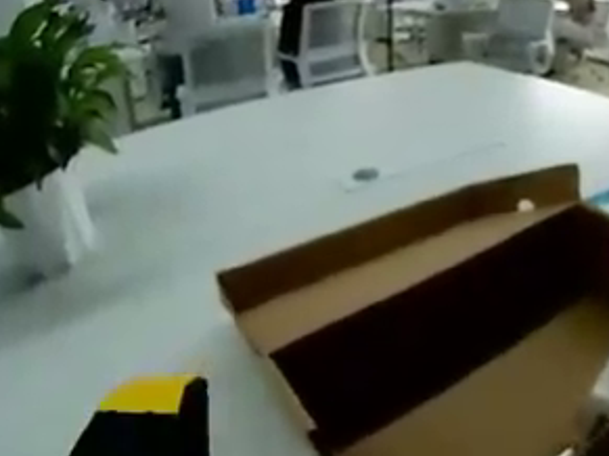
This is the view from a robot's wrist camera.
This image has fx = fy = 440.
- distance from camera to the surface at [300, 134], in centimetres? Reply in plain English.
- It's about 84.8cm away.
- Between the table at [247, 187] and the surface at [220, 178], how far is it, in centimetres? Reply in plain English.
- Estimated: 7.1cm.
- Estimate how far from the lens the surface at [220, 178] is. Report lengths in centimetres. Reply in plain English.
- 72.4cm.
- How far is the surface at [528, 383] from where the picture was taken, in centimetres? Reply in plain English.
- 29.0cm from the camera.
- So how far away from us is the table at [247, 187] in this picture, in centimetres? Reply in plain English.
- I'd say 67.9cm.
